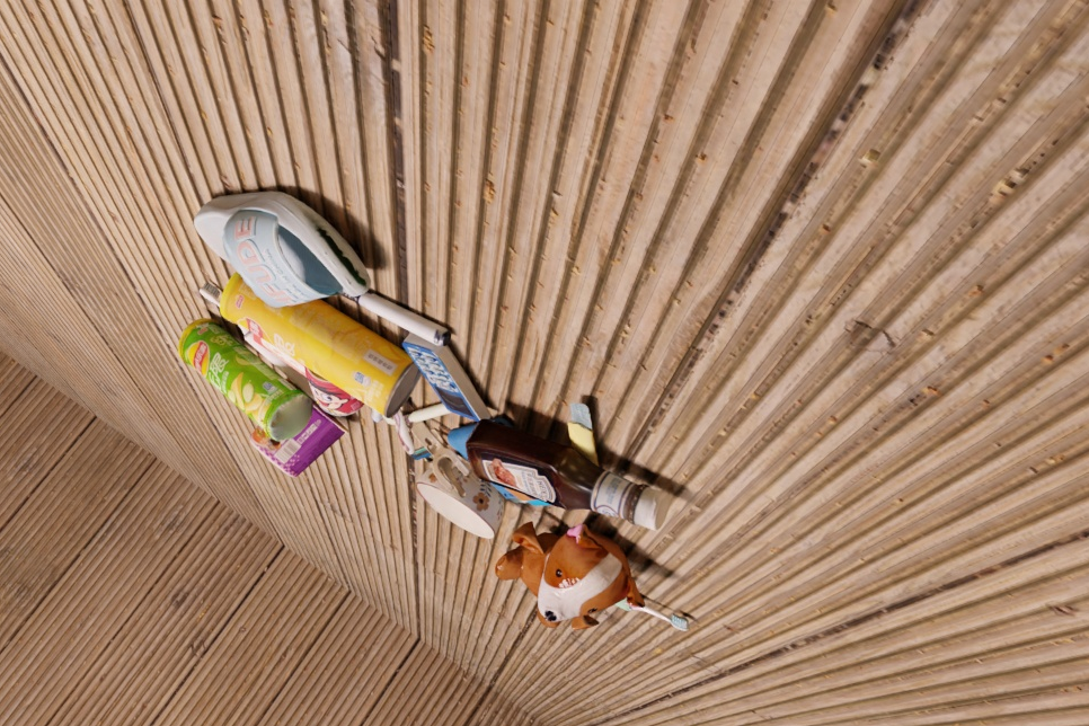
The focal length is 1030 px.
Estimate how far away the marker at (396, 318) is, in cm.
96.6
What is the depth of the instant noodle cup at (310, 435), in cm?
139.8
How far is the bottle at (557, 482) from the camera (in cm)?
97.4
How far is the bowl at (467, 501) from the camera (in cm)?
124.4
